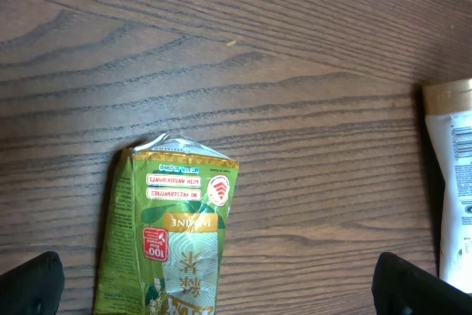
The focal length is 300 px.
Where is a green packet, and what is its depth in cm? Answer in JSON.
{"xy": [174, 182], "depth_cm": 13.1}
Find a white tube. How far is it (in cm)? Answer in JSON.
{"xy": [459, 101], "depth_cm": 25.0}
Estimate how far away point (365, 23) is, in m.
0.241
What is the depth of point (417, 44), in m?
0.271
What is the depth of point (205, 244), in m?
0.134
